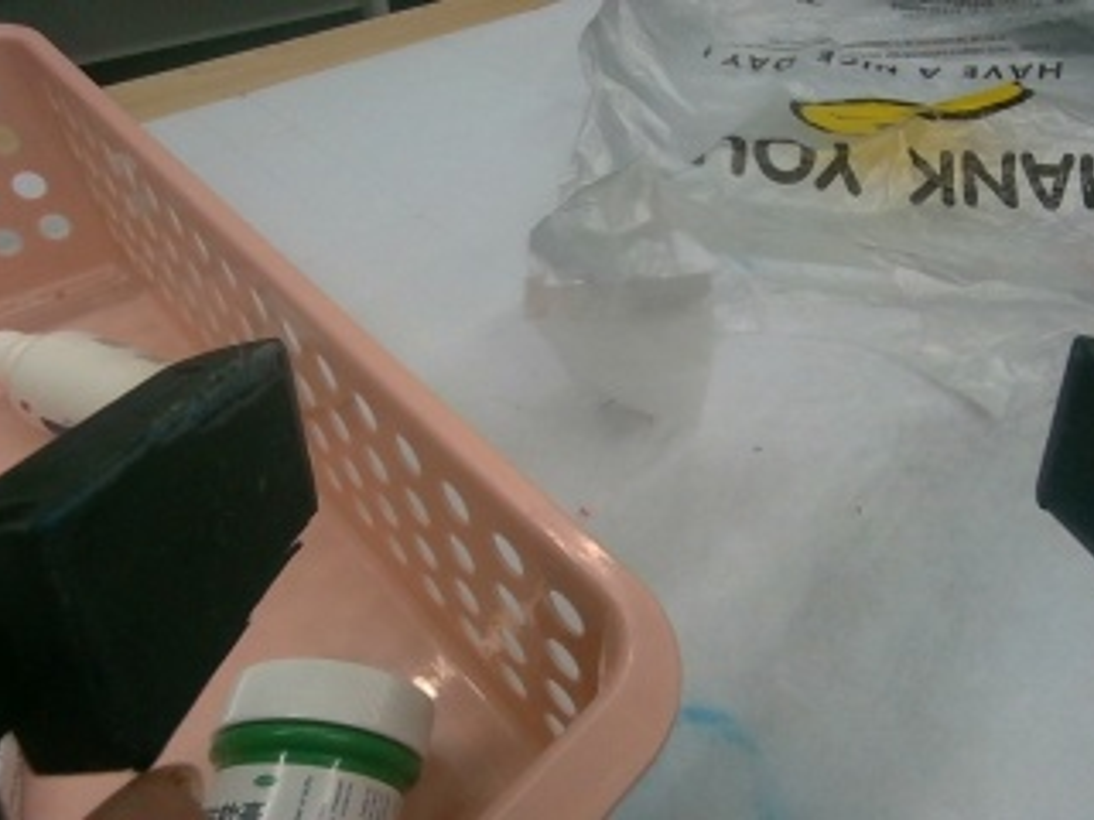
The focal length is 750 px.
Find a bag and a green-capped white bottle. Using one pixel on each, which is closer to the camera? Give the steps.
Bag: pixel (972, 189), depth: about 34.8 cm
Green-capped white bottle: pixel (316, 746), depth: about 13.1 cm
Compare the depths: 13.1 < 34.8
Closer to the camera: green-capped white bottle
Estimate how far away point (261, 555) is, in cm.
7.4
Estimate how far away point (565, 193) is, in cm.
32.8
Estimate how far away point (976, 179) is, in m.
0.354
